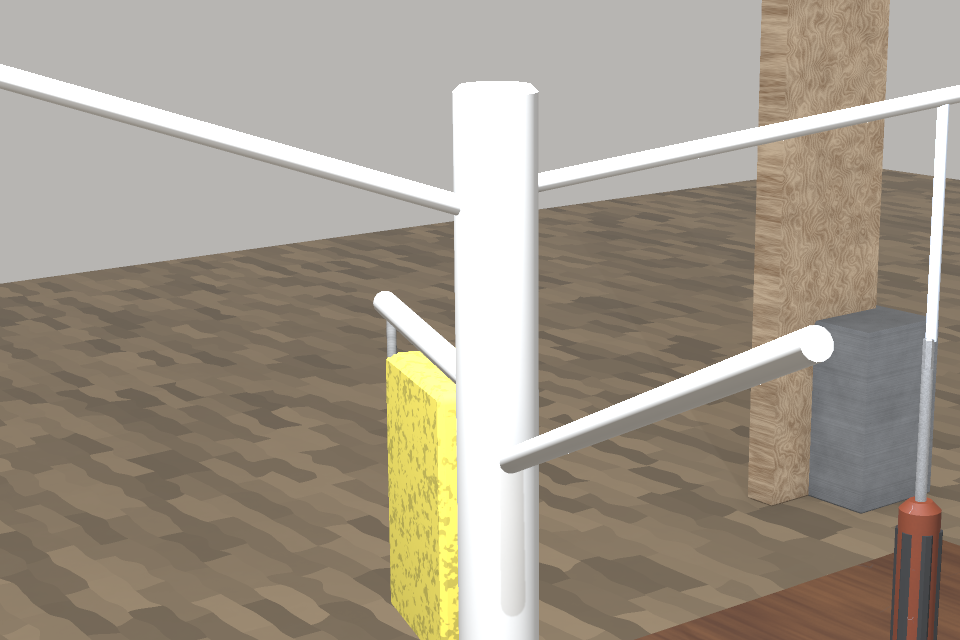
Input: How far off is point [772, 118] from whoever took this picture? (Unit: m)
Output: 2.695 metres
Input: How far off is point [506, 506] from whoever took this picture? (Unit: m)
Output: 0.516 metres
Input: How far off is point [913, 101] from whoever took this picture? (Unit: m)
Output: 0.544 metres
